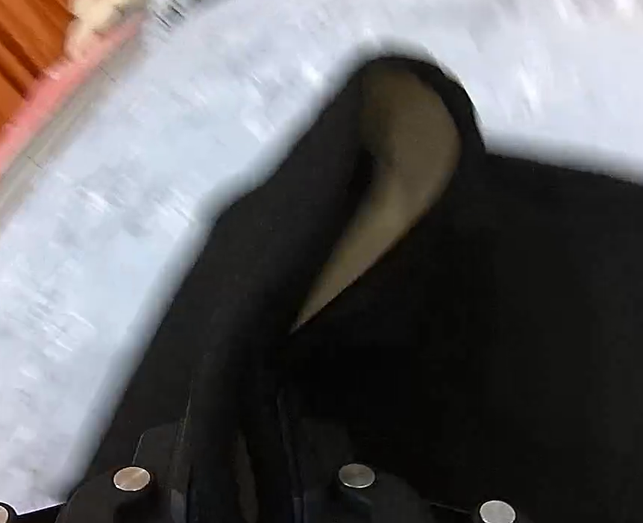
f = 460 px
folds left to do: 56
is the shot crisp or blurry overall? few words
blurry, looks like motion blur

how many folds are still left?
There are 56 folds left to do.

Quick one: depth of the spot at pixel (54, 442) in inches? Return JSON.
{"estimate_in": 10.1}

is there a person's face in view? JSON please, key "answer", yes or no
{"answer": "no"}

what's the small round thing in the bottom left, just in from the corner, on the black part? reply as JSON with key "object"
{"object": "silver metal screw or rivet head"}

